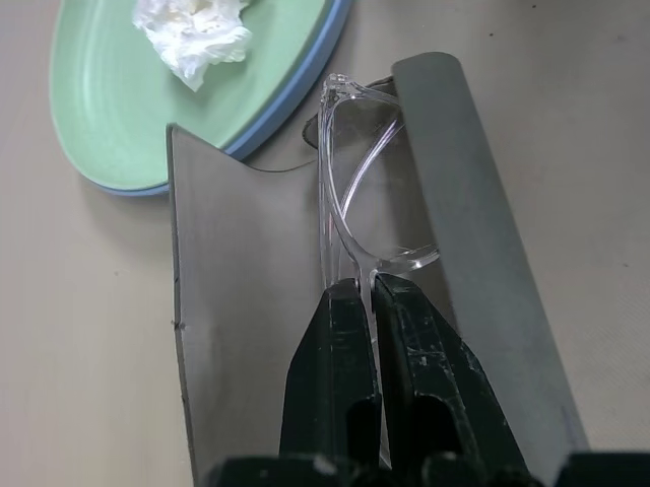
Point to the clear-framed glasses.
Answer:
(345, 202)

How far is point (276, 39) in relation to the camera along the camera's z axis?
17.8 cm

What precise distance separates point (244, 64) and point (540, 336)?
0.546 feet

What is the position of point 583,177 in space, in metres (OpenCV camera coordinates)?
(0.080, -0.021, 0.123)

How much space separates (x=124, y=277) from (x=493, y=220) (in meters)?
0.18

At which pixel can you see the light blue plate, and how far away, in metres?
[296,95], 0.160 metres

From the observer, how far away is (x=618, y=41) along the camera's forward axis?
12.5 cm

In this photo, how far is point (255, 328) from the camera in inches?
5.31

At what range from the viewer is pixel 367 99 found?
0.446 ft

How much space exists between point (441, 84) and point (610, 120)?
0.06 m

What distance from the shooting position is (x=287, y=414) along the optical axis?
0.199 ft

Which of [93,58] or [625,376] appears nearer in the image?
[625,376]

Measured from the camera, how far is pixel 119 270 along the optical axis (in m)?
0.21

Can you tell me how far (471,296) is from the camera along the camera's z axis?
100mm

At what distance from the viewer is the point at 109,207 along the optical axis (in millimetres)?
229

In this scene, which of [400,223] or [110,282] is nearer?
[400,223]

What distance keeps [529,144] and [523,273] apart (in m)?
0.05

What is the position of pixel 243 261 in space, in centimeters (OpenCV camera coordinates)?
(-2.9, 0.6, 14.3)

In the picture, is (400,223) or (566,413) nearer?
(566,413)
